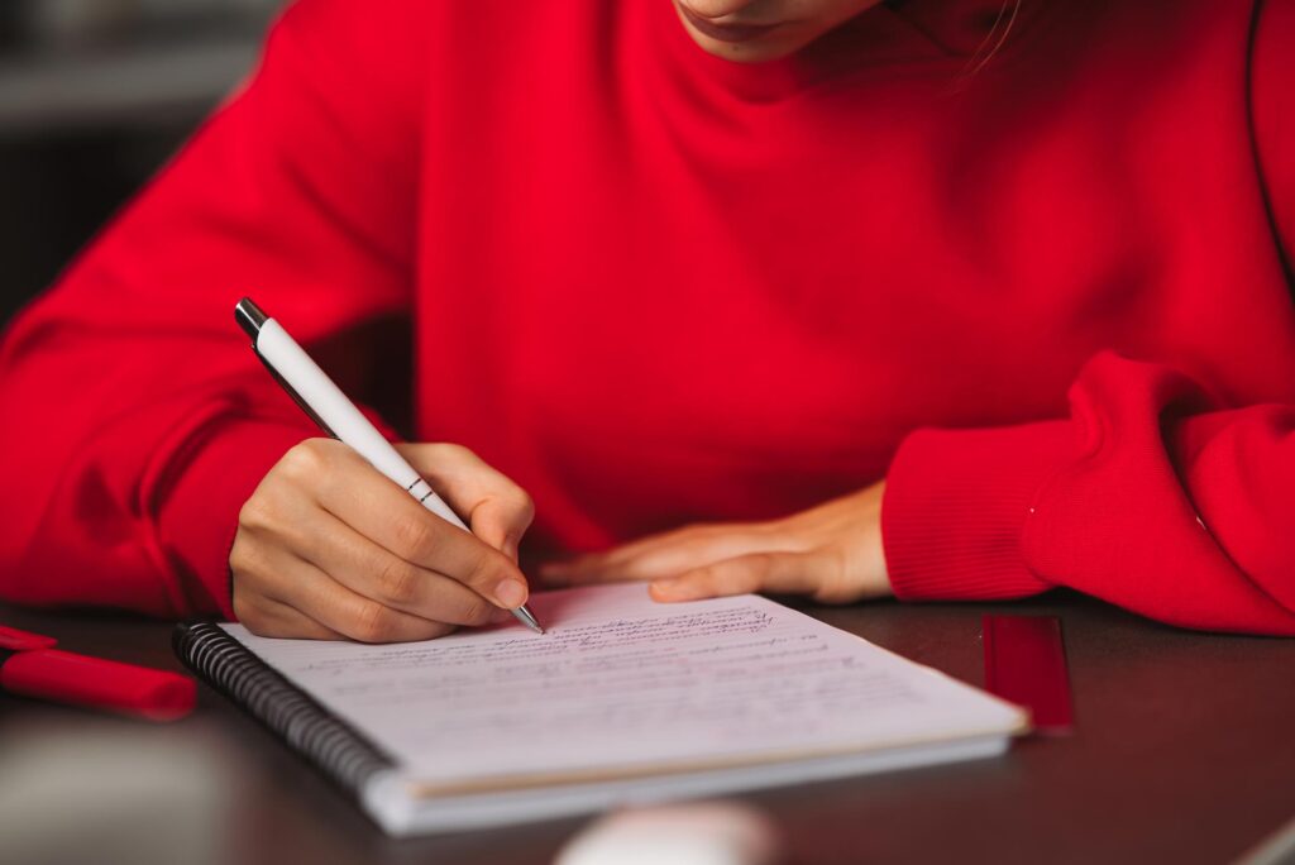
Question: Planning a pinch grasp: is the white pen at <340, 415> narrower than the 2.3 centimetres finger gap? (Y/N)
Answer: Y

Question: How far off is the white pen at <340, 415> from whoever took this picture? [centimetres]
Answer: around 68.9 centimetres

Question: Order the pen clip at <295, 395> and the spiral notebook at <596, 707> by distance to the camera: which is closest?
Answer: the spiral notebook

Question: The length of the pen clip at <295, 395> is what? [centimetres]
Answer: around 3.9 centimetres

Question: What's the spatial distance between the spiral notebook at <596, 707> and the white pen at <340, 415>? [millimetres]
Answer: around 151 millimetres

